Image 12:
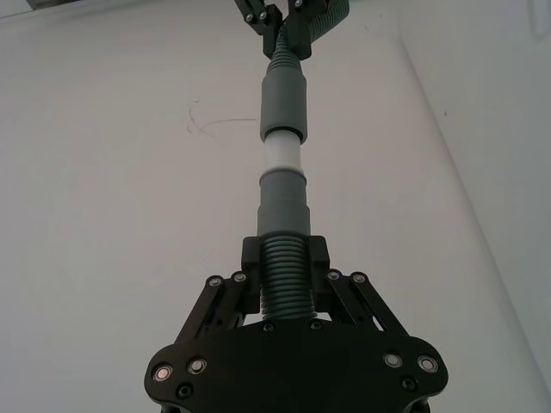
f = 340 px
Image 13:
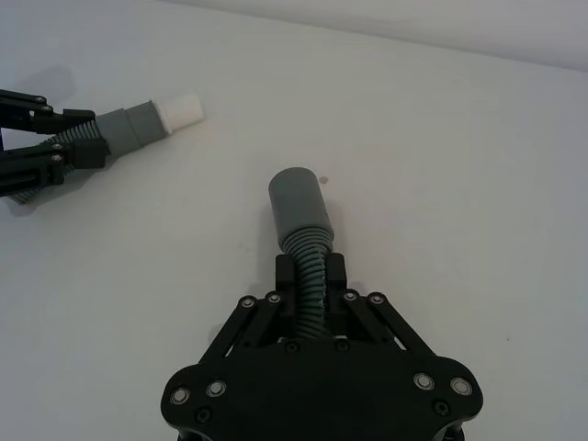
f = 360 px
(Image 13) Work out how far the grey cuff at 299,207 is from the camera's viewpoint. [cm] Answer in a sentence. I'd say 17.7 cm.
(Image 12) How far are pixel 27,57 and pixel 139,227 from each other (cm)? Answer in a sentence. It comes to 44.9 cm.
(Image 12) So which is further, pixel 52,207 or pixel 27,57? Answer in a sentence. Pixel 27,57 is farther.
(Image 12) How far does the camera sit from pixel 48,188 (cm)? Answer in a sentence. It's 45.3 cm away.
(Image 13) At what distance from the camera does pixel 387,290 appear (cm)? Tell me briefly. 16.6 cm, roughly.
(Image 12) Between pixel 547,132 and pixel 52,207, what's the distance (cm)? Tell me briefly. 52.9 cm or so.
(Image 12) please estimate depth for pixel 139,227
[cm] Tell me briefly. About 41.5 cm from the camera.
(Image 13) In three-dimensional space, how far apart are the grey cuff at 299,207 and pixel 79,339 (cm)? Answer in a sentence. My estimate is 11.9 cm.
